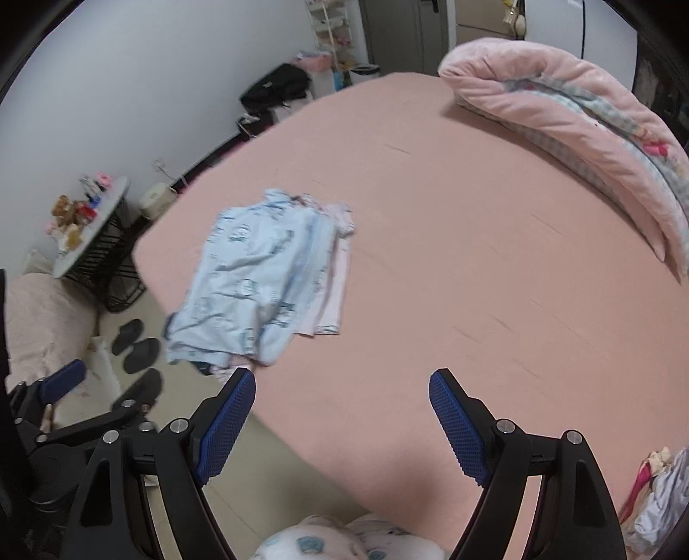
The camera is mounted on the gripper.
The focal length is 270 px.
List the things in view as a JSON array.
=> ["bed with pink sheet", "light blue patterned clothes", "folded pink quilt", "small round side table", "stuffed toy", "dark slippers", "black bag", "trash bin", "door", "gripper fingers"]
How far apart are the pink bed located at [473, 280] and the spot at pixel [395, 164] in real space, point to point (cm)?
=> 32.2 cm or so.
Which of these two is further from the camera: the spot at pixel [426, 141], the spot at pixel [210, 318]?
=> Looks like the spot at pixel [426, 141].
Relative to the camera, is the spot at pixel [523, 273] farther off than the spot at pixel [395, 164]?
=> No.
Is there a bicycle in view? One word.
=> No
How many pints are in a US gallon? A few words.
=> Eight pints
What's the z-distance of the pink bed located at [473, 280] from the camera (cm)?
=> 36.3 cm from the camera.
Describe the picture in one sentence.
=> A robot gripper with blue-padded fingers is over a bed with a pink sheet, where light blue patterned clothes and a folded pink quilt lie, with a small side table and slippers beside it.
